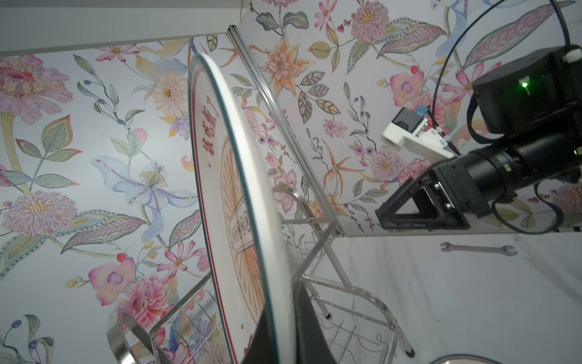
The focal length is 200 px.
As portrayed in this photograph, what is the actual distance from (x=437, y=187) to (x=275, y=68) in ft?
2.481

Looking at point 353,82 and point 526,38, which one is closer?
point 526,38

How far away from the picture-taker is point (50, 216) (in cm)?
44.3

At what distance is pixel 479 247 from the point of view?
52.6 cm

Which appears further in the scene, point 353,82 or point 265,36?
point 265,36

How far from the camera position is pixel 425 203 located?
0.249m

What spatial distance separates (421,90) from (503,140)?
392 mm

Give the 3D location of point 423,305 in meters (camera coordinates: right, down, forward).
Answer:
(0.323, 0.287, 0.489)

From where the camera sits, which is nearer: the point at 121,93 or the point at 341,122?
the point at 121,93

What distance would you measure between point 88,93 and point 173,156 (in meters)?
0.236

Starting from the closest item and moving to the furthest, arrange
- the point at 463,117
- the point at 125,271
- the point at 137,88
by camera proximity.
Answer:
the point at 125,271 → the point at 463,117 → the point at 137,88

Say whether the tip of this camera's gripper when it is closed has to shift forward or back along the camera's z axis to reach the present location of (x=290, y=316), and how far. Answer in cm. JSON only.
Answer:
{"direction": "back", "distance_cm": 3.2}

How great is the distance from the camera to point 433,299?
0.487m

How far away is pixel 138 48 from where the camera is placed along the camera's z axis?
0.618 meters

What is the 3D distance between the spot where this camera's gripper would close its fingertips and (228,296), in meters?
0.111

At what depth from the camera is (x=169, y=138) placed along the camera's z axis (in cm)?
62.8

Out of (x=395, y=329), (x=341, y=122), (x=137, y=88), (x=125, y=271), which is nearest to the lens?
(x=395, y=329)

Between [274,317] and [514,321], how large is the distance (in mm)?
571

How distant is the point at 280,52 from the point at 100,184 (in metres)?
0.684

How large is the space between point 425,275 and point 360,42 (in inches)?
25.09

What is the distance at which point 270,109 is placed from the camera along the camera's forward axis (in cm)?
89.1

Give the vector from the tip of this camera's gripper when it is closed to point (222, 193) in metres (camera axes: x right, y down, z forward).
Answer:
(-0.057, -0.037, 0.088)

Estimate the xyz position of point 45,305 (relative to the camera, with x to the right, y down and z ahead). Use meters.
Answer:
(-0.492, 0.244, 0.414)

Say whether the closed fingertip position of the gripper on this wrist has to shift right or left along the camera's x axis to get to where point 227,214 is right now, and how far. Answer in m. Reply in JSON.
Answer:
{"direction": "left", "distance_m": 0.052}

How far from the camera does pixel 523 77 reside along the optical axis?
197mm

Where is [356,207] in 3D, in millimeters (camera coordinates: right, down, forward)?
(296, 123, 885)

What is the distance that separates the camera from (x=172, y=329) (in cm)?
53.9
